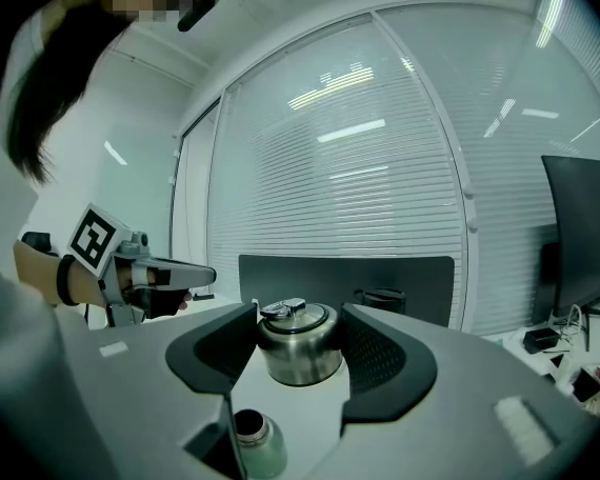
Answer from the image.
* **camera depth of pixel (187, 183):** 1.403 meters
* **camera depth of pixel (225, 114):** 0.948 meters
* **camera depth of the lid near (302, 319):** 0.085 meters
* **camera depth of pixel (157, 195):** 1.298 meters
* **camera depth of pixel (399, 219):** 0.421 meters
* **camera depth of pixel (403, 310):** 0.277 meters
